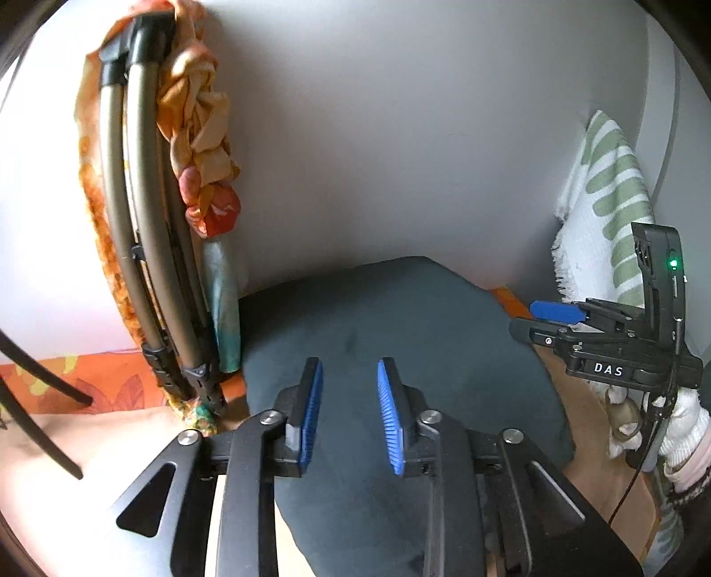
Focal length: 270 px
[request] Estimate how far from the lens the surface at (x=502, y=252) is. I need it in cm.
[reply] 36 cm
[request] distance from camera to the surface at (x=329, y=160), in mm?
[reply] 188 mm
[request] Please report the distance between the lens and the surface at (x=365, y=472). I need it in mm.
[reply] 165 mm
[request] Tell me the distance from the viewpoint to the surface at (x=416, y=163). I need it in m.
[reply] 0.21 m
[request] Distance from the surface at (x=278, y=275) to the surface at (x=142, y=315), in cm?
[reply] 13 cm
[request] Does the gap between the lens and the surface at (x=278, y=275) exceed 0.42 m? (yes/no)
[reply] No
